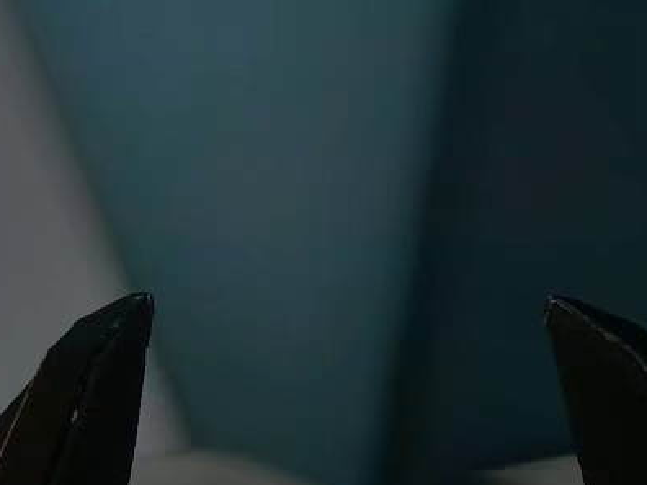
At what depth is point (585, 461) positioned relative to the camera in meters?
0.100

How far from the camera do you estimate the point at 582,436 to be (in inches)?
3.92

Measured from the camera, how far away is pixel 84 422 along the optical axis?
0.255 ft

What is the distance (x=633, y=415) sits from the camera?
0.085 meters

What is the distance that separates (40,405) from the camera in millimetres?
78

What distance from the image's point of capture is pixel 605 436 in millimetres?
93
